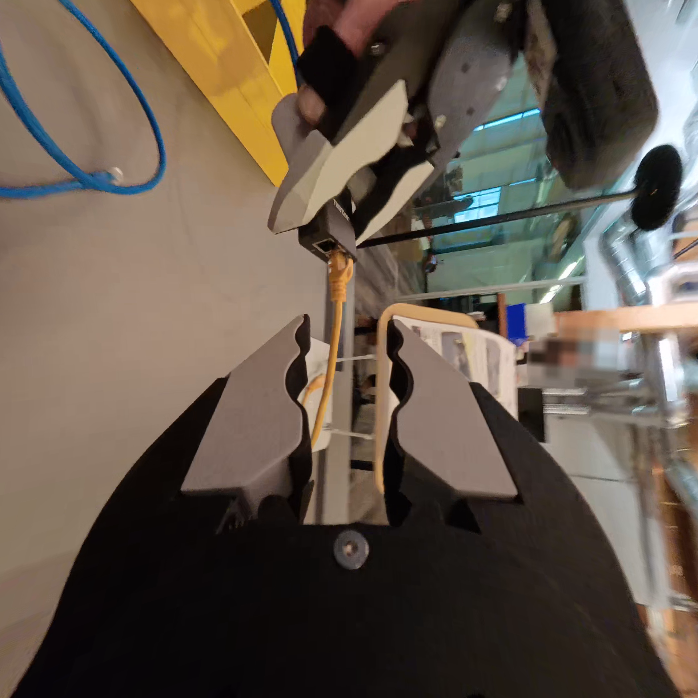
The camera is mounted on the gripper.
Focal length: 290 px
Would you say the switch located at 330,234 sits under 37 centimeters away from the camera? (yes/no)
Yes.
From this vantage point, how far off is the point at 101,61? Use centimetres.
Roughly 26.3 centimeters.
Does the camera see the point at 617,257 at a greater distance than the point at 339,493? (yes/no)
Yes.
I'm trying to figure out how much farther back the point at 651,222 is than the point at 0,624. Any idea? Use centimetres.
Roughly 132.7 centimeters.
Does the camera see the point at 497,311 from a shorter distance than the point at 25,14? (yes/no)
No.
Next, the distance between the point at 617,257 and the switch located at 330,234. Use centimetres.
Roughly 420.2 centimeters.
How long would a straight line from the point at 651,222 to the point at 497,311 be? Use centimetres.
Roughly 83.9 centimeters.
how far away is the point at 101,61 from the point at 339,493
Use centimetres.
Roughly 77.2 centimeters.
